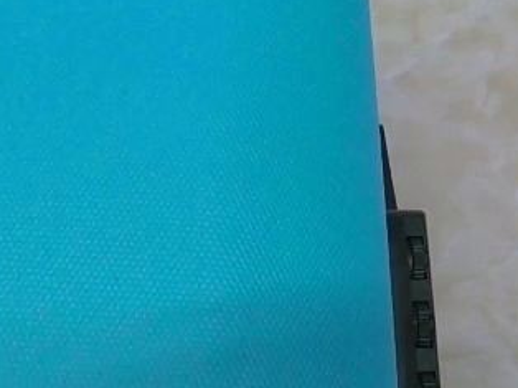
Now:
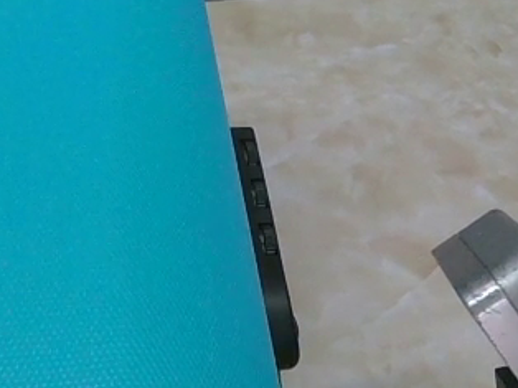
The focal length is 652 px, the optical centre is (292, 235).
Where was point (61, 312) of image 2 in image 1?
out of view
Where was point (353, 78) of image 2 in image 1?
out of view
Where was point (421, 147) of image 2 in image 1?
out of view
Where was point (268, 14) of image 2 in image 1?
out of view
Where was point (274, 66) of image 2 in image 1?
out of view
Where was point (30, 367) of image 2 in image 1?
out of view
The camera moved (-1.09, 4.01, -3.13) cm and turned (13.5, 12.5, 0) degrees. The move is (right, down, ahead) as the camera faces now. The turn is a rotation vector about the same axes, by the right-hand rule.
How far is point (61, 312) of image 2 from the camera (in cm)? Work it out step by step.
Same point in image 1: out of view, so can't triangulate
Depth by eye ≈ 11.5 cm
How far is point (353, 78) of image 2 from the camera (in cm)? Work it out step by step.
Same point in image 1: out of view, so can't triangulate
Depth by eye ≈ 42.5 cm
